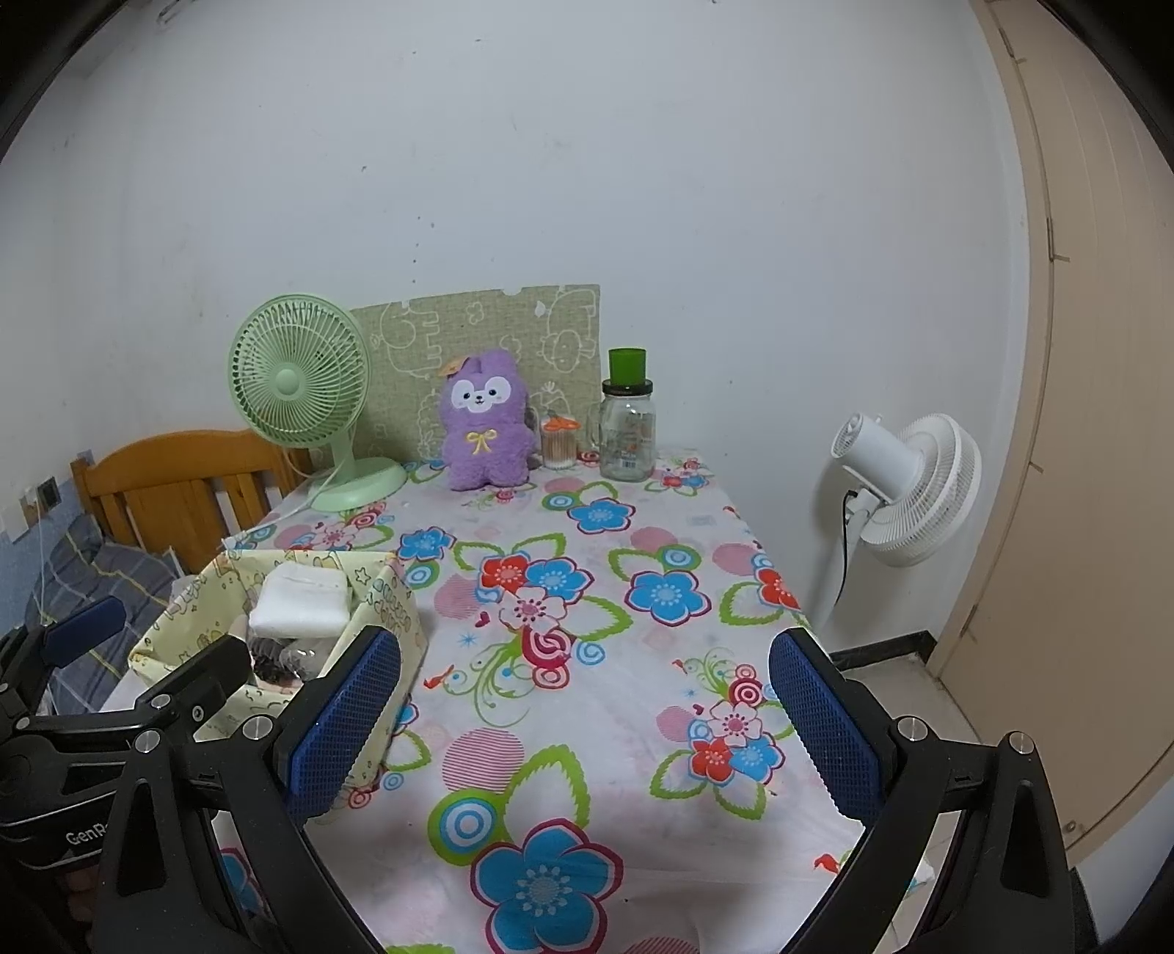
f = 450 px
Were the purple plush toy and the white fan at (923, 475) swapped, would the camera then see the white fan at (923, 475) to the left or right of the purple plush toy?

left

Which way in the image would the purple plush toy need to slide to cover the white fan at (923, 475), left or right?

right

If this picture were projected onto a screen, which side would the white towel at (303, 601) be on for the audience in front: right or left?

left

